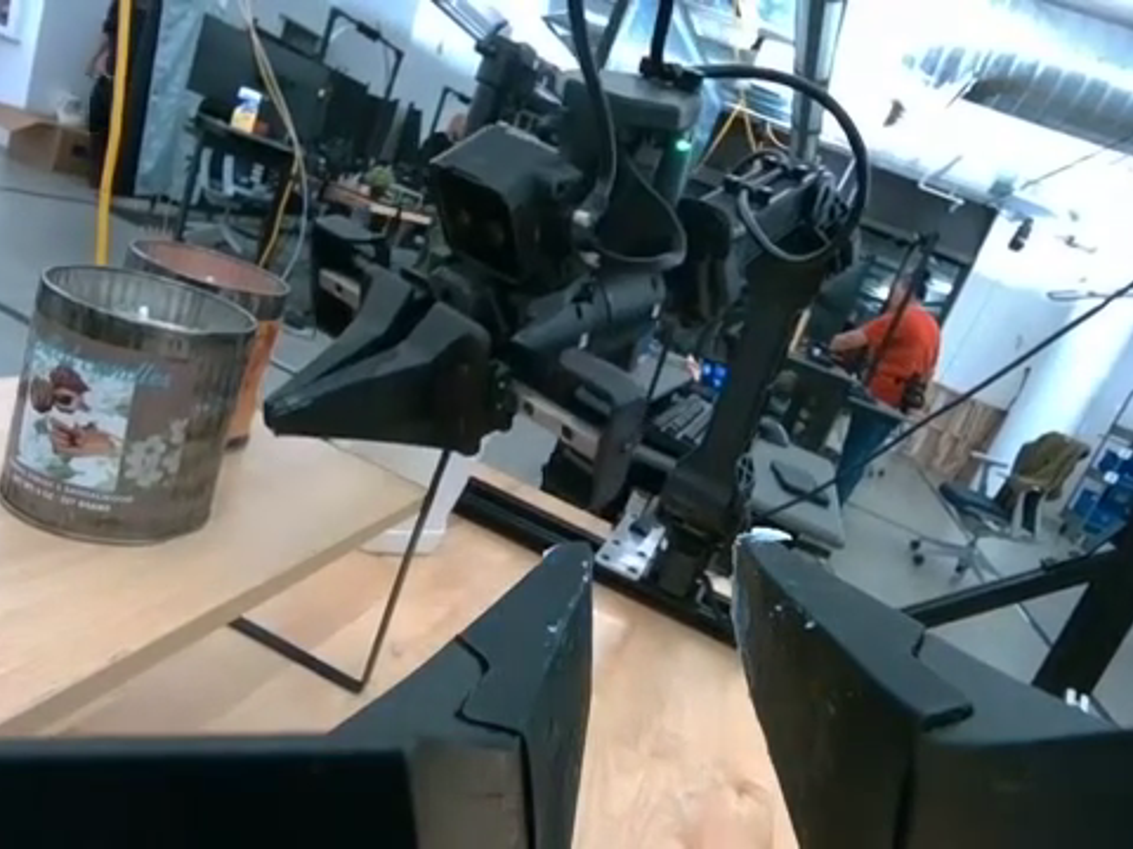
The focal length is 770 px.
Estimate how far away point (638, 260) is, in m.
0.357
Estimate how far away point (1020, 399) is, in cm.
522.5
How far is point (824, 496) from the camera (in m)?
1.174
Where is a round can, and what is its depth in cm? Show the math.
Position in the image: (138, 350)
Edge pixels: (99, 540), (153, 276)
Span in pixels = sqrt((153 - 99)^2 + (540 - 276)^2) = 269 px
Real span ≈ 10.8 cm
Depth = focal length * real span / span in pixels = 770 * 10.8 / 269 = 30.9 cm
